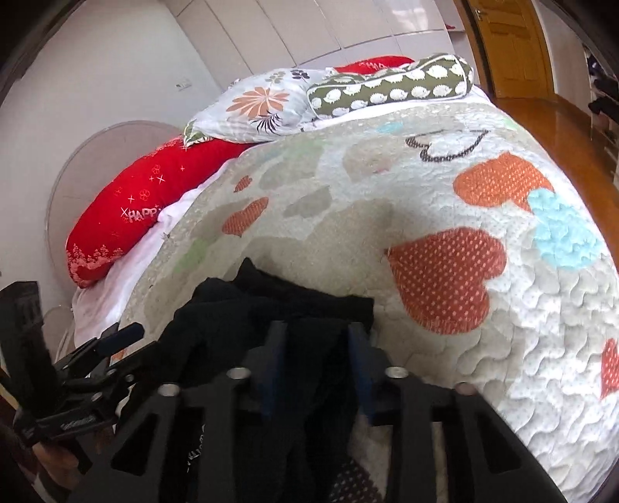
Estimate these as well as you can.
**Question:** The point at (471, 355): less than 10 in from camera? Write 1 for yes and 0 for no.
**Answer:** 1

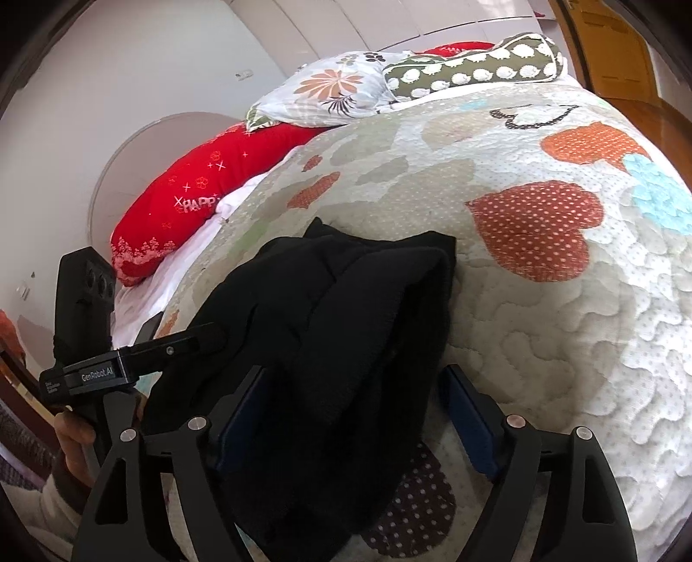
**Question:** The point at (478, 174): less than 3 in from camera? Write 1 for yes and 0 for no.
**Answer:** 0

